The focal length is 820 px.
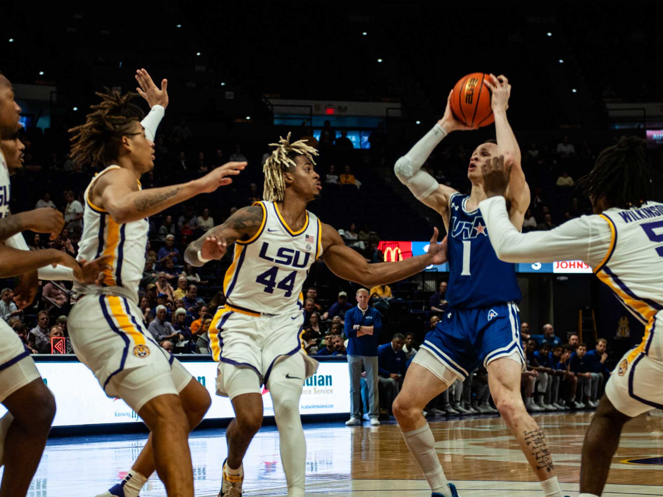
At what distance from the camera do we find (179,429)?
388cm

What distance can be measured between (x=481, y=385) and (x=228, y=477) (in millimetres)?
11501

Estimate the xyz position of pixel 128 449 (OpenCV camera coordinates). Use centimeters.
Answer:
(-229, 226, 921)

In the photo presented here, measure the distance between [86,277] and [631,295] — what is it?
8.67 feet

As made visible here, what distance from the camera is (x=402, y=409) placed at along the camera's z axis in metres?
5.19

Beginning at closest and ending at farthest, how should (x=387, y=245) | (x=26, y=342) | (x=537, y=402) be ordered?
(x=26, y=342) < (x=537, y=402) < (x=387, y=245)

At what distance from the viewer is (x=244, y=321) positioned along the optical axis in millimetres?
5192

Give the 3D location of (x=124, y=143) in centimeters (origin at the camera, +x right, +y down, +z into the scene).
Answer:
(-115, -58, 454)

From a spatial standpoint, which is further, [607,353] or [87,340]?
[607,353]

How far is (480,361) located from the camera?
5.33 meters

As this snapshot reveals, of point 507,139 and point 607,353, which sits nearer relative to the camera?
point 507,139

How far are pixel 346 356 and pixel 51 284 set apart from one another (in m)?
4.94

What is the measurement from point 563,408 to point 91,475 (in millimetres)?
12702

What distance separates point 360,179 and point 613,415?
2122 cm

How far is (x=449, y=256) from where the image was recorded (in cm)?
560

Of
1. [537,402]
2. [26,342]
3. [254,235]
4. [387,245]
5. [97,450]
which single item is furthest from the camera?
[387,245]

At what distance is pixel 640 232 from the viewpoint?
393 cm

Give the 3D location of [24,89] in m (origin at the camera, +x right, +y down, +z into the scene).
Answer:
(-9.69, -5.03, 25.84)

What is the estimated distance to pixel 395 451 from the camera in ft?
28.3

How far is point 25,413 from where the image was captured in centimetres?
378

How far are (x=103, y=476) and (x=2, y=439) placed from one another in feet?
9.67

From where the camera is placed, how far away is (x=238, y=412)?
4.94 metres

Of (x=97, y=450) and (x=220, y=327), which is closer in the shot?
(x=220, y=327)
